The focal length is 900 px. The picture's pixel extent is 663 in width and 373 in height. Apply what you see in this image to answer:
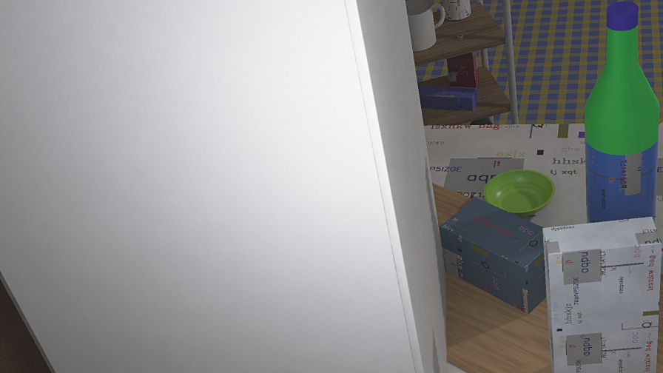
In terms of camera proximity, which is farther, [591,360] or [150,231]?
[591,360]

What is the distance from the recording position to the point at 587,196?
40.09 inches

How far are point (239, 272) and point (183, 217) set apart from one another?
0.063m

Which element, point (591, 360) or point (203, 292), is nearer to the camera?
point (203, 292)

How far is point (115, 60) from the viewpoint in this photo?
1.850ft

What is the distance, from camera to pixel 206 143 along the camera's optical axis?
59.7 centimetres

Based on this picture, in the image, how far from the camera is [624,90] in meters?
0.914

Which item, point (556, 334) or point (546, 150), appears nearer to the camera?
point (556, 334)

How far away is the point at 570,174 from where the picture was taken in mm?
1177

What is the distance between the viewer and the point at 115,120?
592mm

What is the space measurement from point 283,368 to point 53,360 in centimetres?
19.4

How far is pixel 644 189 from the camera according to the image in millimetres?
975

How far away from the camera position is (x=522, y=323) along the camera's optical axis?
3.231ft

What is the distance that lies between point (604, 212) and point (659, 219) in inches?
4.66

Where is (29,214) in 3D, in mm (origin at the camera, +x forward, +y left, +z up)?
(651, 219, -20)

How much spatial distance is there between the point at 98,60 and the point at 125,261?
6.77 inches

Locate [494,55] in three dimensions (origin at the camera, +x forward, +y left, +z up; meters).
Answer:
(2.812, -0.511, 0.409)
